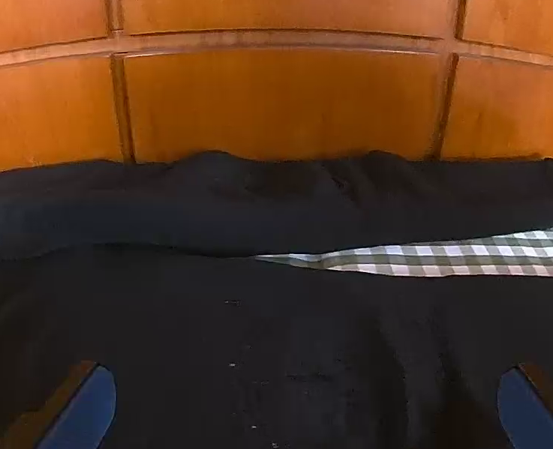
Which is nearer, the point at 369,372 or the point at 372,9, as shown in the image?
the point at 369,372

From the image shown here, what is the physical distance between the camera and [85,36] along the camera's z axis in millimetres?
456

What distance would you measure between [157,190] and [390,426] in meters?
0.285

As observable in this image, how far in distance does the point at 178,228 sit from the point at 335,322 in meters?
0.153

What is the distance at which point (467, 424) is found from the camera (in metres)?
0.241

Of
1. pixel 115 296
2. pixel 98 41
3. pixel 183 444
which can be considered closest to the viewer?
pixel 183 444

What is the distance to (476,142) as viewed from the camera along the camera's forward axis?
56.7 cm

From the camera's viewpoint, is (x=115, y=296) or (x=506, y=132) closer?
(x=115, y=296)

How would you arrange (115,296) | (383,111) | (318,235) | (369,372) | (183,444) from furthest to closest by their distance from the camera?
(383,111) > (318,235) > (115,296) > (369,372) > (183,444)

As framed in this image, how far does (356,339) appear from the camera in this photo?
0.988 ft

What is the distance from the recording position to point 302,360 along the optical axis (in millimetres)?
290

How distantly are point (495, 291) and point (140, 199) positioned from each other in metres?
0.311

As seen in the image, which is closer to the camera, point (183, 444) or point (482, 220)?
point (183, 444)

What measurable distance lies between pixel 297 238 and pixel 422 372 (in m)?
0.161

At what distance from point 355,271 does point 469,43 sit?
0.333 m

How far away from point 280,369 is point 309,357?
0.021 meters

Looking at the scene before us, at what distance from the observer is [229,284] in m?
0.344

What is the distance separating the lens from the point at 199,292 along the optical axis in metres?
0.338

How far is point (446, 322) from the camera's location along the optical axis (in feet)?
1.029

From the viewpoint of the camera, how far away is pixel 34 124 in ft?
1.666

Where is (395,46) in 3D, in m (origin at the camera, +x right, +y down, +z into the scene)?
(0.135, -0.205, 0.492)

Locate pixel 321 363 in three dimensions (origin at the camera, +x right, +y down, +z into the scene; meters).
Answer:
(0.028, 0.089, 0.287)

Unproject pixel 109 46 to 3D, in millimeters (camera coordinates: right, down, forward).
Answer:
(-190, -199, 467)
